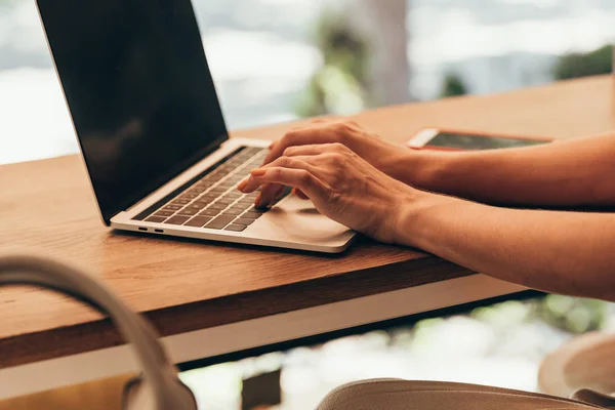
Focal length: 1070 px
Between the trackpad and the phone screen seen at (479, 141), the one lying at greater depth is the phone screen.
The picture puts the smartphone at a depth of 1.088 m.
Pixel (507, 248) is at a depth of 0.849 m.
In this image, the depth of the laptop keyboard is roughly 0.951 m.
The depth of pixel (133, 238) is 0.911 m.
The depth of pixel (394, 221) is 0.881 m.
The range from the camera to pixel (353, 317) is 0.860 m.
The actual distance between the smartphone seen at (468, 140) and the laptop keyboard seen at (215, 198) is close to 0.288 m.
